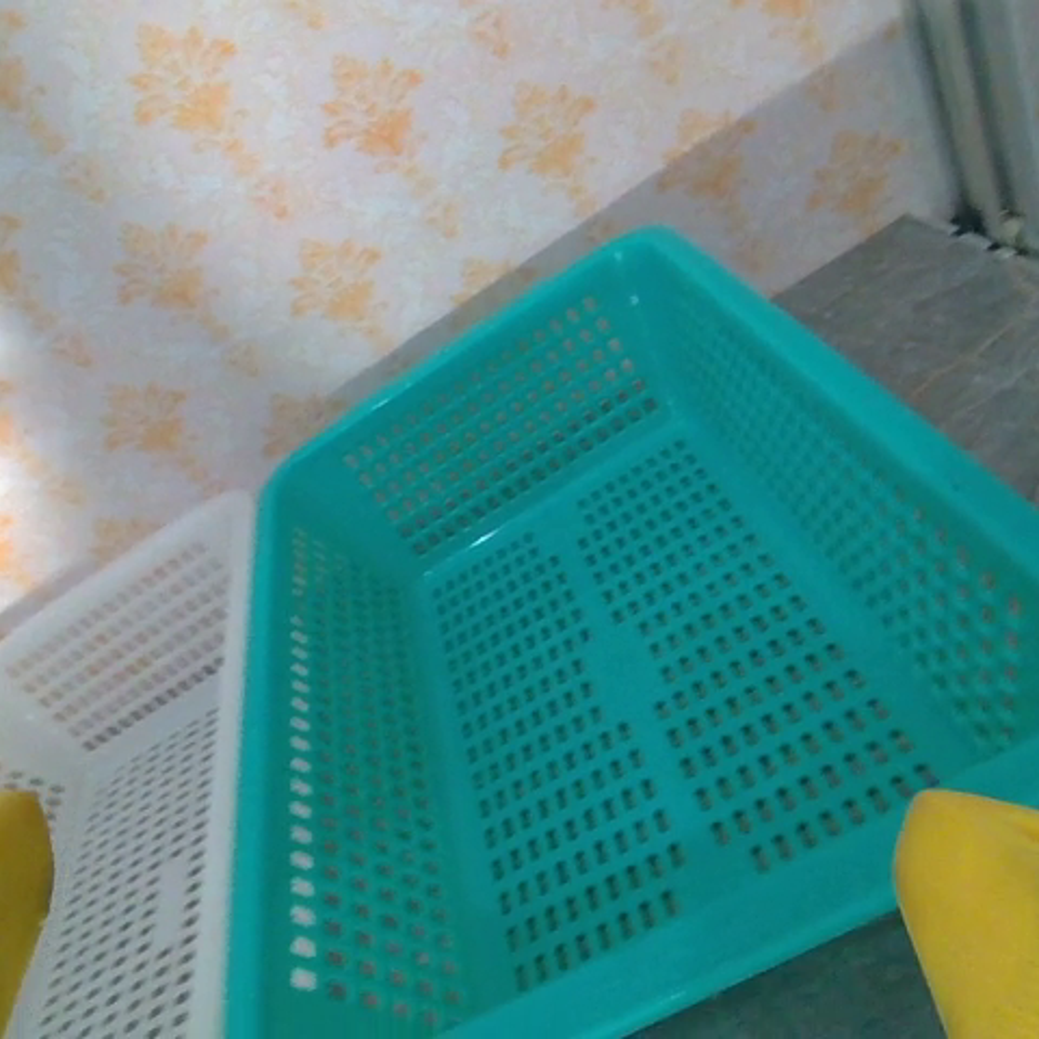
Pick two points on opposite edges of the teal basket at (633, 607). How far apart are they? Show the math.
Real size ≈ 26.1 cm
Edge pixels: (233, 888), (958, 450)
Size in the image = √((958 - 233)² + (888 - 450)²) = 847 px
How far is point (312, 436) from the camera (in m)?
0.53
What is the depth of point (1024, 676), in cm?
22.5
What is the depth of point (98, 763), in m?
0.56
